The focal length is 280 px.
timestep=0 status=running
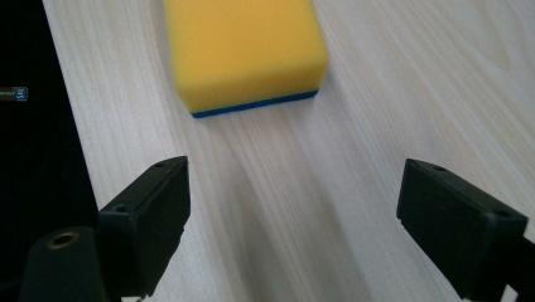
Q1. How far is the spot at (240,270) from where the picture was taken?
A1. about 5.1in

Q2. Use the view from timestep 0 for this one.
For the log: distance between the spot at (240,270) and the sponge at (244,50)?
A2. about 4.0in

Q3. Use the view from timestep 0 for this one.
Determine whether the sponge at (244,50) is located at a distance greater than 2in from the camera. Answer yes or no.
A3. yes

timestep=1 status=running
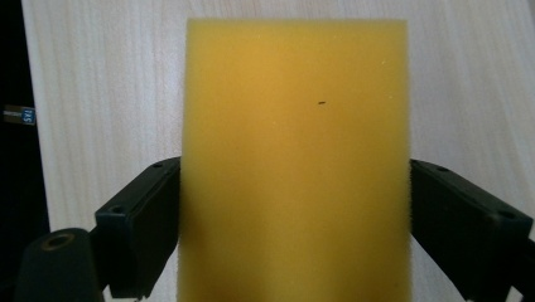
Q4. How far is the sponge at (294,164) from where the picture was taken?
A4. about 2.8in

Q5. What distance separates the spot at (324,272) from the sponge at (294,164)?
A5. about 1.1in

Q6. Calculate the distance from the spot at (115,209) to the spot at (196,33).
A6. about 1.9in

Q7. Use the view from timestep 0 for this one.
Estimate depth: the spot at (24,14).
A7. about 10.9in

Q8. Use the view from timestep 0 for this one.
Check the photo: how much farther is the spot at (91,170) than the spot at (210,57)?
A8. about 0.8in

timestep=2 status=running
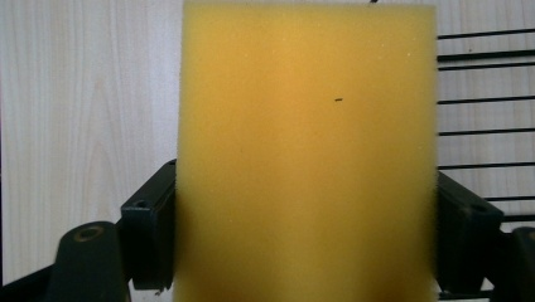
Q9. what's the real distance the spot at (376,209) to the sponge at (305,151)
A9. about 0.9in

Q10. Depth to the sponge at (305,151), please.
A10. about 2.6in

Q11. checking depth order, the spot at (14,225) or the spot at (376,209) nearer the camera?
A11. the spot at (376,209)

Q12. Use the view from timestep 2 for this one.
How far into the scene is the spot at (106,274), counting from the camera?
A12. about 1.9in

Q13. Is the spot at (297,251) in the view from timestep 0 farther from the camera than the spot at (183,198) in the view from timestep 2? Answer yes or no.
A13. yes

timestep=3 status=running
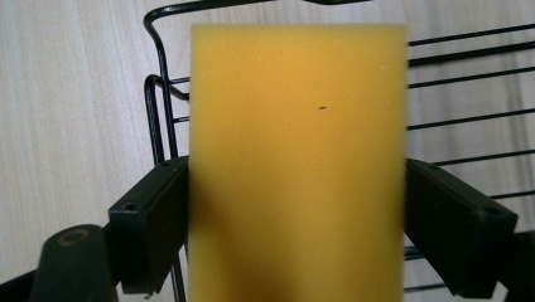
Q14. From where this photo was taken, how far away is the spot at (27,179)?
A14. about 6.3in

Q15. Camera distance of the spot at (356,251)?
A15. about 2.8in

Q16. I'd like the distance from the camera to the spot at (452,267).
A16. about 2.7in

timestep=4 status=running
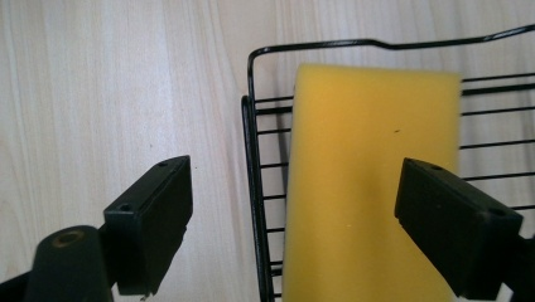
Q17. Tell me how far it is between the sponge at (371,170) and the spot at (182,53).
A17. about 5.7in

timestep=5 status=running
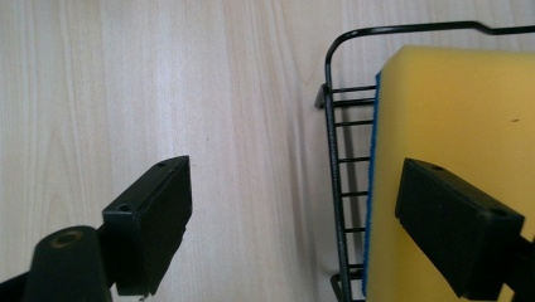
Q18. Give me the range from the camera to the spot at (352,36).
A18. about 4.7in

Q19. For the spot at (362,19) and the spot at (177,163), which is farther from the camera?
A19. the spot at (362,19)

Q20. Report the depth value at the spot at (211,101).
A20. about 7.0in

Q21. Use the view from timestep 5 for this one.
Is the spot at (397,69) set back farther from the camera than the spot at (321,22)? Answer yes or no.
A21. no

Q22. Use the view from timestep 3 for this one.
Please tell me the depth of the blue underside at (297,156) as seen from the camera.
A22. about 2.8in

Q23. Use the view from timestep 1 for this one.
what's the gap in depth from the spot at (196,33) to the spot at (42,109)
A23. about 1.9in

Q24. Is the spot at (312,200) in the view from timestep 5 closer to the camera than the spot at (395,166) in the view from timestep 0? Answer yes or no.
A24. no

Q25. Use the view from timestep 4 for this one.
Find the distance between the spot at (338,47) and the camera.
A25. about 7.3in

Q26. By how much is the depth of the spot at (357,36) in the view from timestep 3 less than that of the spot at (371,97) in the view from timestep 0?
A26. 2.7in

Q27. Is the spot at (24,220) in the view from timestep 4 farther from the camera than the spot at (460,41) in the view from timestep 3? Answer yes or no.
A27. yes

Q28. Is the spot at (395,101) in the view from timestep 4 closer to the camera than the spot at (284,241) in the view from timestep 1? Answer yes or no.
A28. no

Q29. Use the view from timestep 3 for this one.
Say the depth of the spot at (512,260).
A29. about 2.3in

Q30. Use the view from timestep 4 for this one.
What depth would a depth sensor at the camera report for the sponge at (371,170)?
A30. about 4.5in

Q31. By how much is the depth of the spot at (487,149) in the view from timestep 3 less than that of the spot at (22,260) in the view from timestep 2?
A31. 1.4in

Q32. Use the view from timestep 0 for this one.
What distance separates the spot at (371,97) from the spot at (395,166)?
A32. about 1.6in

